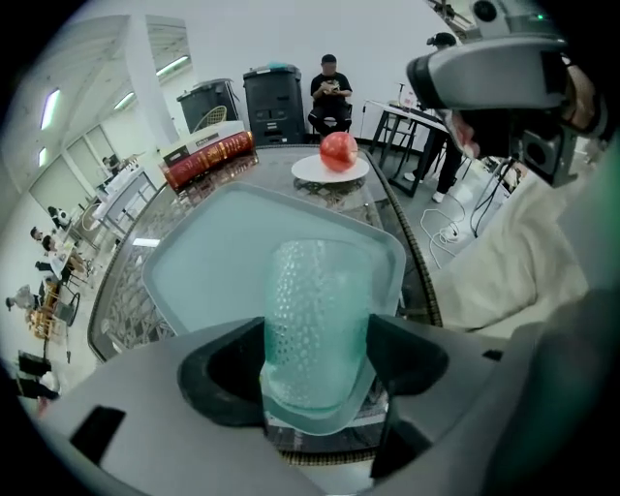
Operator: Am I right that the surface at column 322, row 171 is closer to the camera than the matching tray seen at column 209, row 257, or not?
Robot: no
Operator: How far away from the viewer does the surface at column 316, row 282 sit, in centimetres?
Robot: 6.9
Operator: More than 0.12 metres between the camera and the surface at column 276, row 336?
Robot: no
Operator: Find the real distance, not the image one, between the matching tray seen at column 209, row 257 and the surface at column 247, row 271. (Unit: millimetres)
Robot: 70
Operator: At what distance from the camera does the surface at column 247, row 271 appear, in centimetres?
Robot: 17.6
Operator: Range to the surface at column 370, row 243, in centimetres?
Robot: 19.7
